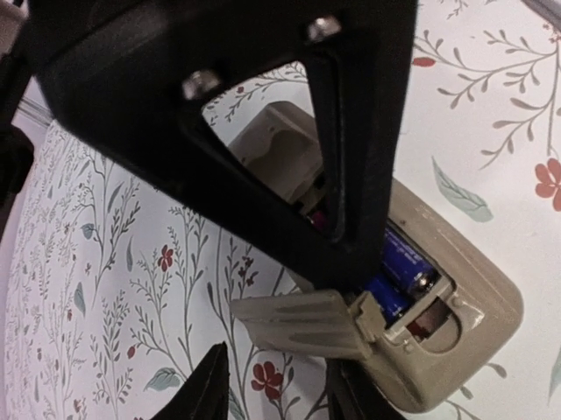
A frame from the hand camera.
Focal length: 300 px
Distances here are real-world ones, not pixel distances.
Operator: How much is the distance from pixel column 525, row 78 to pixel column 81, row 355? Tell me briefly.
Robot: Around 32.0 cm, point to point.
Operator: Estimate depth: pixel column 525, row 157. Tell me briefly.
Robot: Looks like 8.3 cm.
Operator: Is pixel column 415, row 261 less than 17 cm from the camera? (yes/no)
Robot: Yes
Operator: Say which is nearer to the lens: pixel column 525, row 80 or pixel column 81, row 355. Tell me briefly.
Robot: Going with pixel column 525, row 80.
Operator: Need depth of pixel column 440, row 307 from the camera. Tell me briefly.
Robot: Estimated at 6.9 cm.
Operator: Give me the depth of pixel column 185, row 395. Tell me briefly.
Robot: 6.2 cm from the camera.
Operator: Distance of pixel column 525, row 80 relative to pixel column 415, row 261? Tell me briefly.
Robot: Roughly 9.9 cm.
